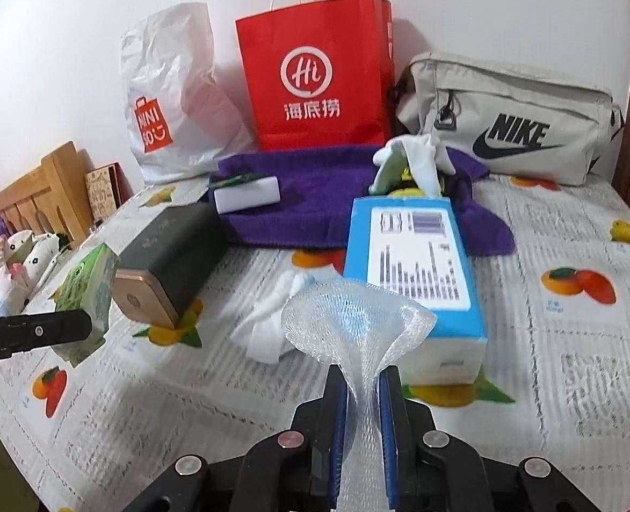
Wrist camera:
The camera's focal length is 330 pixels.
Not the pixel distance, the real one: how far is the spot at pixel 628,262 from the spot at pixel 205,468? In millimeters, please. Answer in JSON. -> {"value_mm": 426}
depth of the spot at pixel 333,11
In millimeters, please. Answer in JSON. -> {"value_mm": 393}
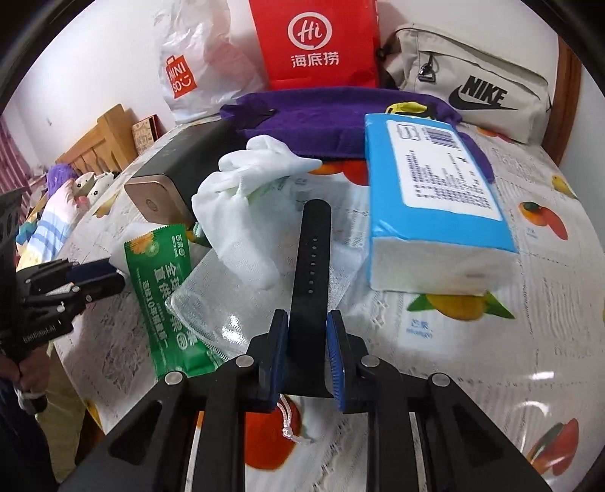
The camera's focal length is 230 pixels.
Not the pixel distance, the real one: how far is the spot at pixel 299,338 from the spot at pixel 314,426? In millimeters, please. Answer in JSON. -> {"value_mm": 53}
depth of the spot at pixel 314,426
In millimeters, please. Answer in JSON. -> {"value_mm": 102}
